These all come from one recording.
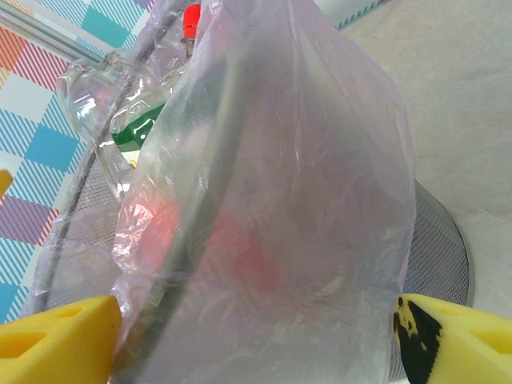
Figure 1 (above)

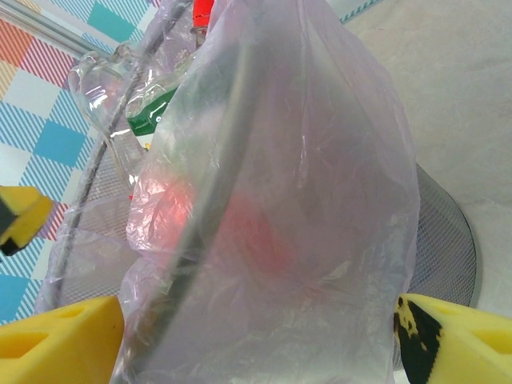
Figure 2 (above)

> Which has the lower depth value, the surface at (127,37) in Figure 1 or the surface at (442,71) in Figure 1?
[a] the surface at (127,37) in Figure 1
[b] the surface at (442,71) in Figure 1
b
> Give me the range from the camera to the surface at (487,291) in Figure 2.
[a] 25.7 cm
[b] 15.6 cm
a
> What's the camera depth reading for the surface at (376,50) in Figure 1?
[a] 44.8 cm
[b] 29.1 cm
a
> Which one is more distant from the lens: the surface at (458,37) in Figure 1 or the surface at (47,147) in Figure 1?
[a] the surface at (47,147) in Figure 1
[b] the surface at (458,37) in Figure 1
a
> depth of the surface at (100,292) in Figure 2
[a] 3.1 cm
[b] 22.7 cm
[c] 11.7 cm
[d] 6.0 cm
b
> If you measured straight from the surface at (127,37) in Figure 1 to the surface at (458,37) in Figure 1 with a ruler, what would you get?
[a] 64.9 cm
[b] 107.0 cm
a
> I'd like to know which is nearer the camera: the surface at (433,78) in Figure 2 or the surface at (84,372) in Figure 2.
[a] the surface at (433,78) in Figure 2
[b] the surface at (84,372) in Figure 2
b
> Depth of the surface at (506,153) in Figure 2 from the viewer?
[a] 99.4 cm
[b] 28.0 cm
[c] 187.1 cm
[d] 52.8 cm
b
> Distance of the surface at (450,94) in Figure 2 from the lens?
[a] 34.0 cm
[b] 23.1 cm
a
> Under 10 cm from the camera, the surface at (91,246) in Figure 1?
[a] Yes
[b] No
b
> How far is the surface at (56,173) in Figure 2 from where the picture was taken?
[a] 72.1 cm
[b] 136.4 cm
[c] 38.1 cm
a
